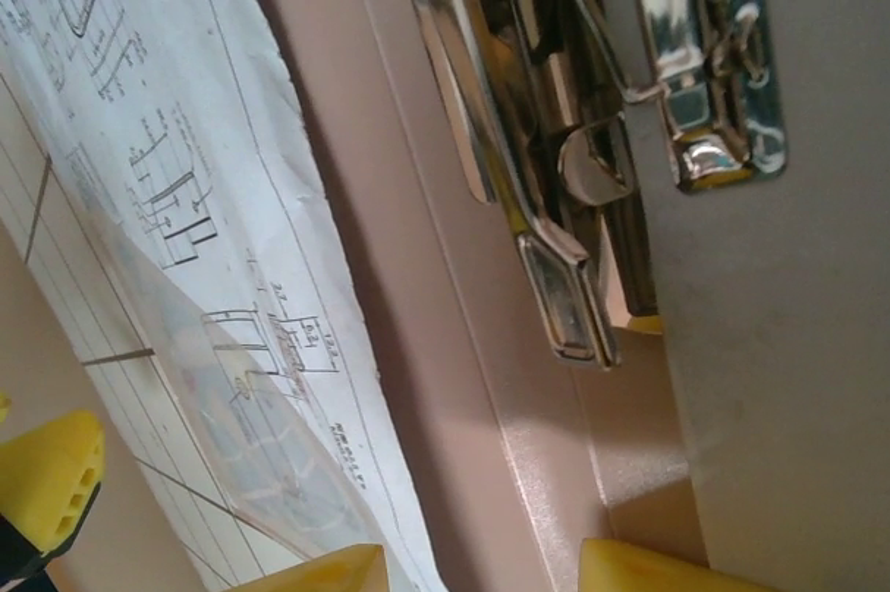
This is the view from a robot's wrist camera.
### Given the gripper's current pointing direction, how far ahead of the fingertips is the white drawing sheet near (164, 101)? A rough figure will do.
9 cm

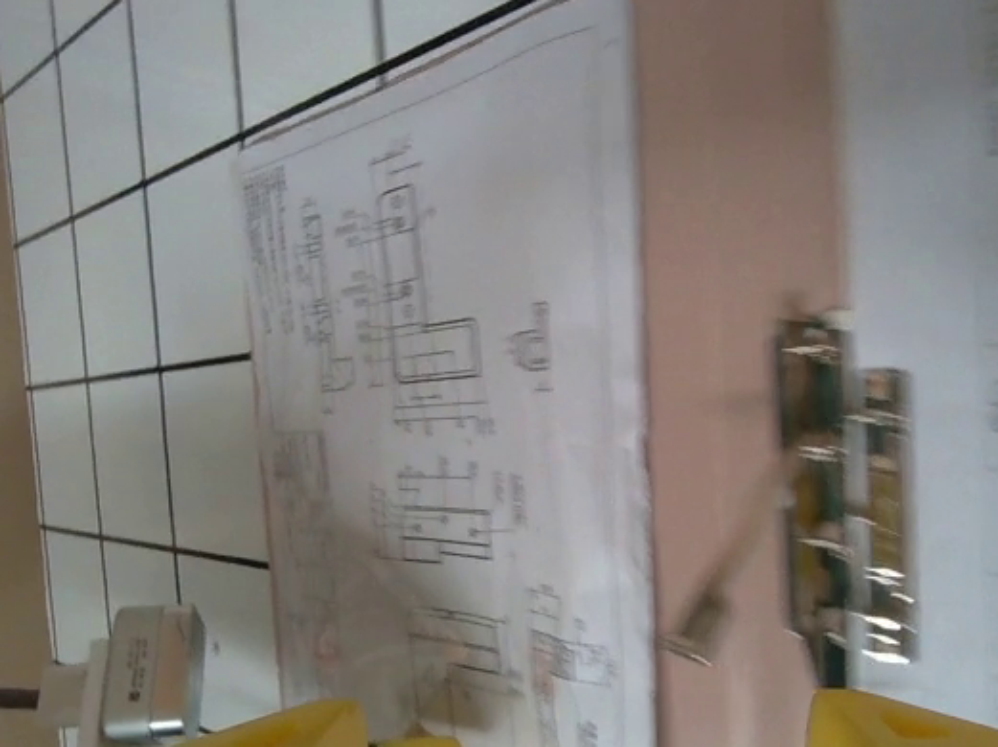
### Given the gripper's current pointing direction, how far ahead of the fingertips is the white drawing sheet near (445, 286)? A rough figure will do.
20 cm

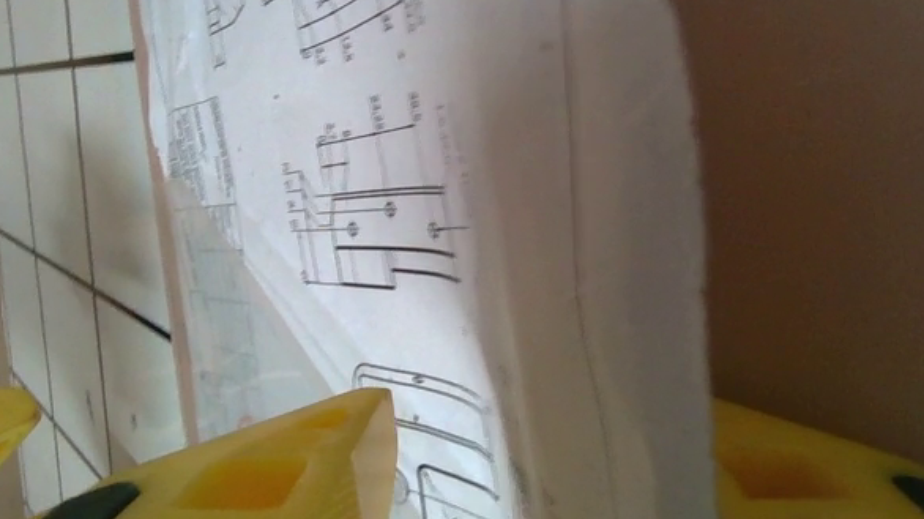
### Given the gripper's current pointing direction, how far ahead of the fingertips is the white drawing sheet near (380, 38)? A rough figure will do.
4 cm

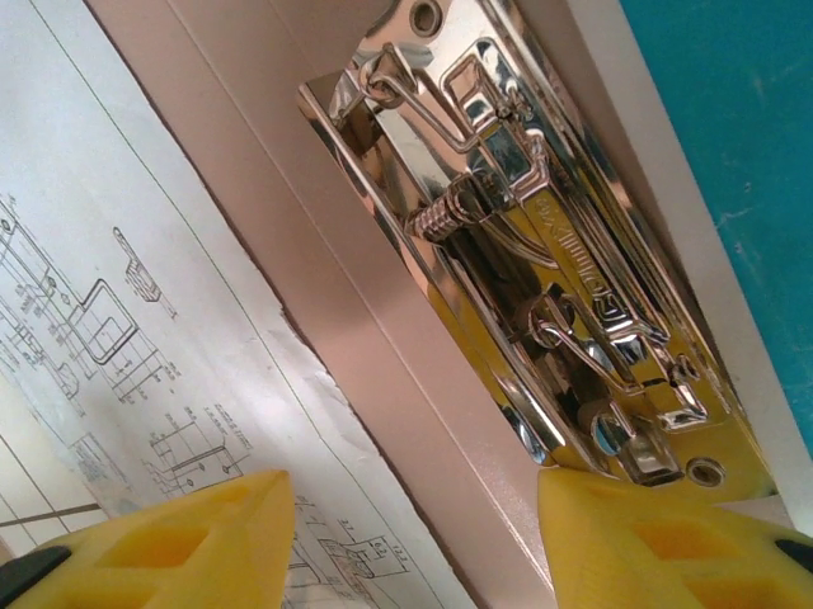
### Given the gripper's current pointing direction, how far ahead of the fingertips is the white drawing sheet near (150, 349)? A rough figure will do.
7 cm

